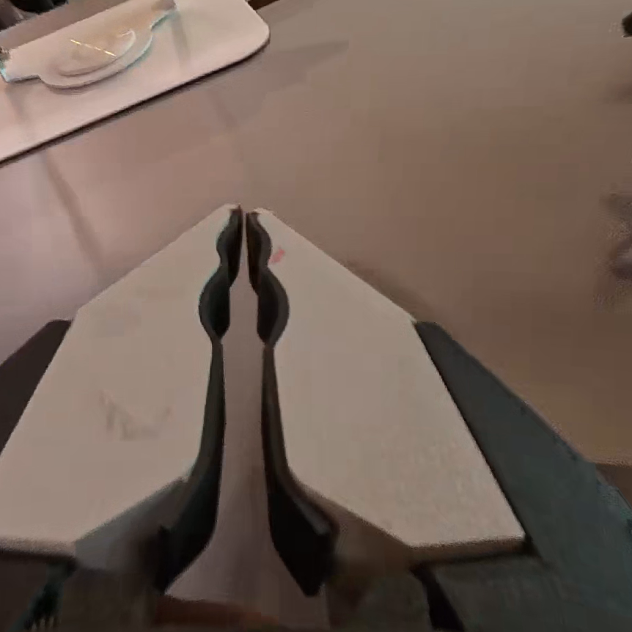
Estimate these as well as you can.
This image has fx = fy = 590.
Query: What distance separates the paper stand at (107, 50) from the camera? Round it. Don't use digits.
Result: thirty-eight centimetres
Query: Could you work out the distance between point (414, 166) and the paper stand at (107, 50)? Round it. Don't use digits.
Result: twenty-five centimetres
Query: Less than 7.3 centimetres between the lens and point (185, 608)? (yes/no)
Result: no
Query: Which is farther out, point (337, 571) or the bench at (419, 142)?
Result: the bench at (419, 142)
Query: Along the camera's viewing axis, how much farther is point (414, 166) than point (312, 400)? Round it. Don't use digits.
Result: eighteen centimetres
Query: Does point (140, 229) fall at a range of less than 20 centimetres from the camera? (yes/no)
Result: no
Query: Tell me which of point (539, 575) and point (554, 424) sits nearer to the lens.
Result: point (539, 575)
